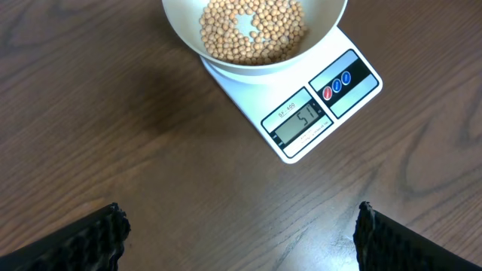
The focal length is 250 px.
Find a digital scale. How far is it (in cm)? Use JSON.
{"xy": [297, 102], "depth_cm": 28.6}
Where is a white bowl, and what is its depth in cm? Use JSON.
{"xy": [186, 11], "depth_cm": 25.6}
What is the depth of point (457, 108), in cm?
30.2
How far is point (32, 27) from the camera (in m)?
0.332
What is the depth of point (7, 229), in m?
0.296
